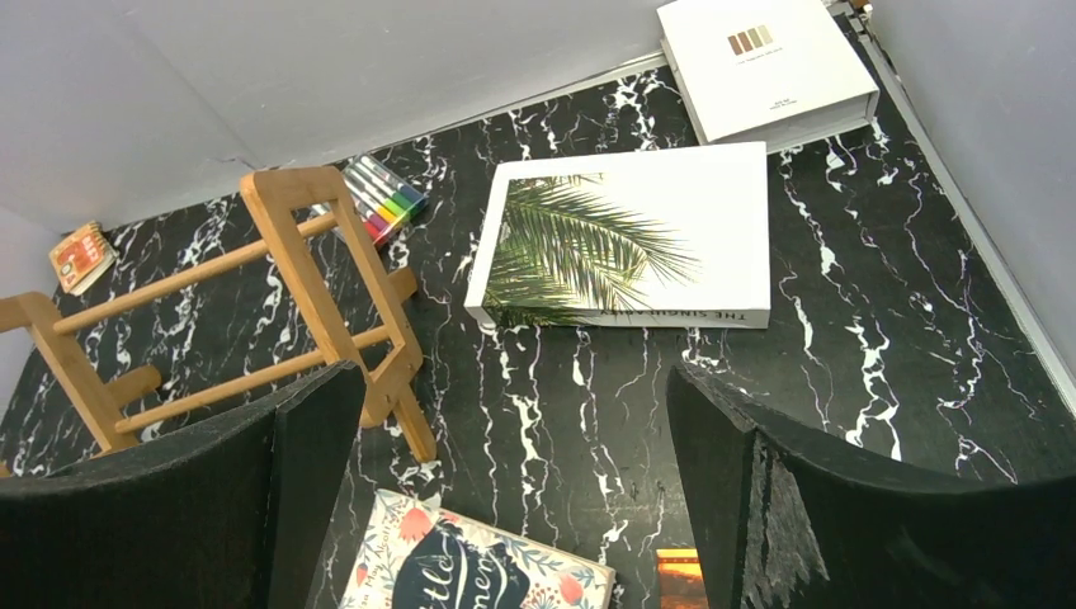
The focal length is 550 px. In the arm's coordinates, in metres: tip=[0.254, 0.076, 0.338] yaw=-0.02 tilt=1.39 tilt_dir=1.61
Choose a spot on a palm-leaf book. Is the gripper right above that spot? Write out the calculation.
Palm-leaf book: at (626, 240)
Spot straight below the gripper: (658, 527)
Offset right in the picture ≈ 0.004 m
Offset up in the picture ≈ 0.241 m
Picture right, in the arm's axes = (cos(yaw), sin(yaw)) = (cos(-0.02), sin(-0.02)) = (1.000, -0.020)
Picture up, in the arm's axes = (-sin(yaw), cos(yaw)) = (0.020, 1.000)
Move = offset right · picture right + offset up · picture up = 0.004 · (1.000, -0.020) + 0.241 · (0.020, 1.000) = (0.009, 0.241) m
Target = tip + move = (0.254, 0.076) + (0.009, 0.241) = (0.263, 0.317) m
Length of the move = √(0.009² + 0.241²) = 0.241 m
Lined up (within 0.02 m)? 0.241 ≥ 0.02, so no
